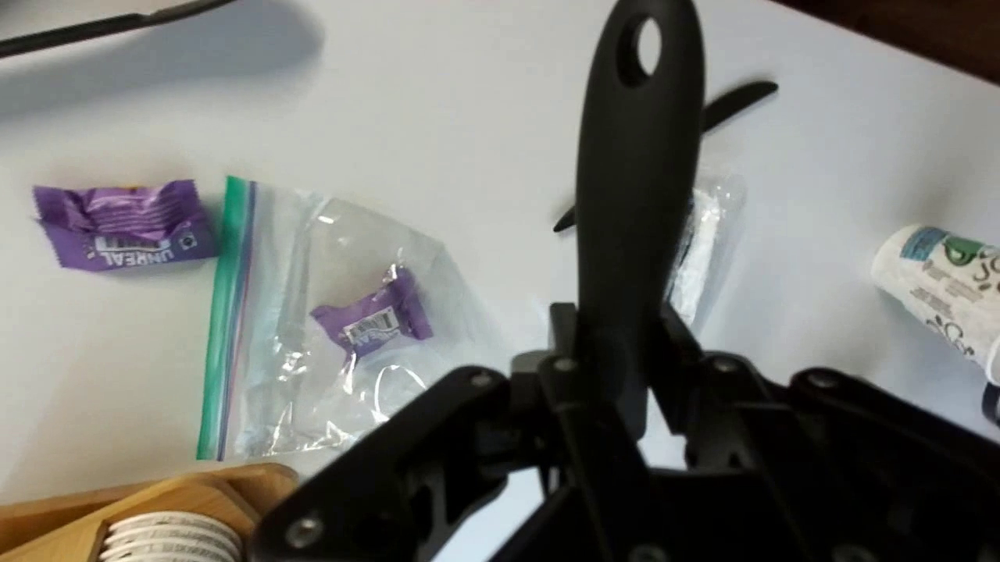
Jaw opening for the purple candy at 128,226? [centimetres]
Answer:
I'd say 4.1 centimetres.
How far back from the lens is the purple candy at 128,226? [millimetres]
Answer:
Looks like 279 millimetres.
